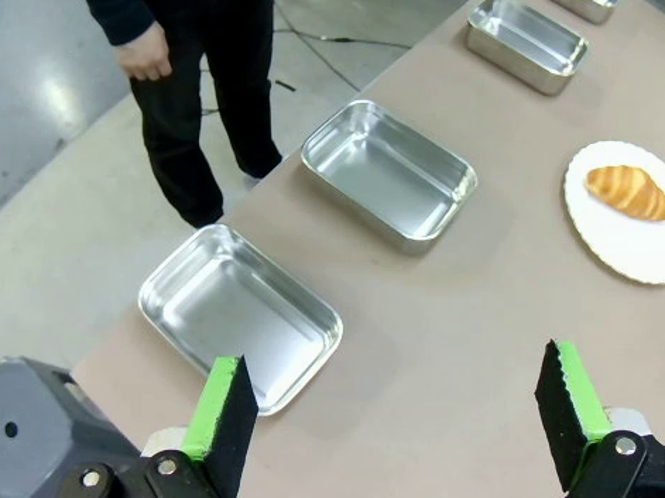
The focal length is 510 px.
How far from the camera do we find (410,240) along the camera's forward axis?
532mm

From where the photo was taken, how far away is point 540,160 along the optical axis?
65.2 centimetres

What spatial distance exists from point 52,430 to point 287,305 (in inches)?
26.50

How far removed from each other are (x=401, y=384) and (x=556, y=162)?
37.7cm

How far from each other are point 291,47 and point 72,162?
38.25 inches

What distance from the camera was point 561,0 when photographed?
81.0 centimetres

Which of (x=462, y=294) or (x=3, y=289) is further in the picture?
(x=3, y=289)

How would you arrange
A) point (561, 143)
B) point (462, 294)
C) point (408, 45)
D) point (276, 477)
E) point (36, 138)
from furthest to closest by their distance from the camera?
point (408, 45) → point (36, 138) → point (561, 143) → point (462, 294) → point (276, 477)

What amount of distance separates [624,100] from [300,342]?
64.2cm

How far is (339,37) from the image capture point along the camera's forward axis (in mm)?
2001

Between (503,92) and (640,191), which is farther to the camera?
(503,92)

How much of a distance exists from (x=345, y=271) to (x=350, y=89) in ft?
4.752

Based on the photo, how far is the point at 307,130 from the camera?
5.855 ft

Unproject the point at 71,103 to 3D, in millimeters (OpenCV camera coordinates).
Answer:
(-1051, -568, 1813)

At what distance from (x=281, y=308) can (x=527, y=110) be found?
45.6 centimetres

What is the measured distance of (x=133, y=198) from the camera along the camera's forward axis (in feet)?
5.391

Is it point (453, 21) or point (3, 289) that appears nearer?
point (453, 21)

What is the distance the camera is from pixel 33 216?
1592mm

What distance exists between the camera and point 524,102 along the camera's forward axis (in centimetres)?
69.9

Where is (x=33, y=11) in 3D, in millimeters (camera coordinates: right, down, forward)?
(-1516, -1160, 2065)

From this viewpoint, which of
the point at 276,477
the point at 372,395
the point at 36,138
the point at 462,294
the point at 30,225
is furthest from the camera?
the point at 36,138

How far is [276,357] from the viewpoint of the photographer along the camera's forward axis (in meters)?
0.517

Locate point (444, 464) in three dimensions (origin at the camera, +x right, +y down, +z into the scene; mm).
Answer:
(110, 218, 477)
